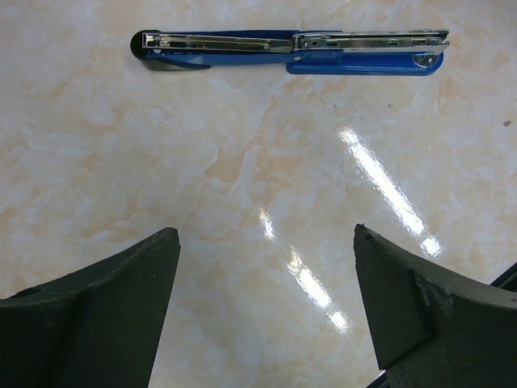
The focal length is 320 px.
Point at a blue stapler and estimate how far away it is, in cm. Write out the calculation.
Pixel: (401, 52)
Edge pixels: (133, 53), (443, 52)
Apparent size = sqrt((443 - 133)^2 + (53 - 52)^2) = 310 px
True size: about 27.8 cm
Distance from the camera = focal length * true size / apparent size = 320 * 27.8 / 310 = 28.7 cm
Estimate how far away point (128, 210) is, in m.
0.29
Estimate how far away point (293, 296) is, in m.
0.29
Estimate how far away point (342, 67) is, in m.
0.30
